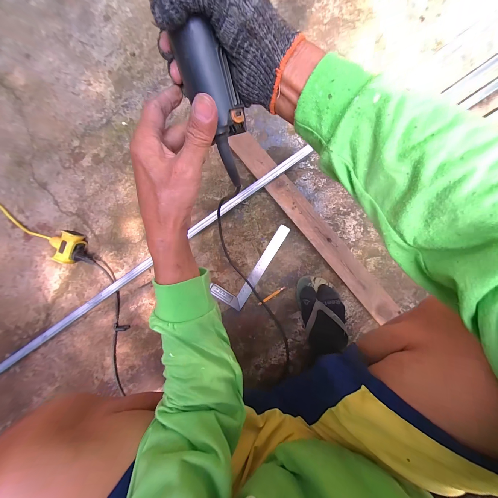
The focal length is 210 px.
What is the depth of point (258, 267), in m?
0.552
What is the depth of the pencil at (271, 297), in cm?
55.6
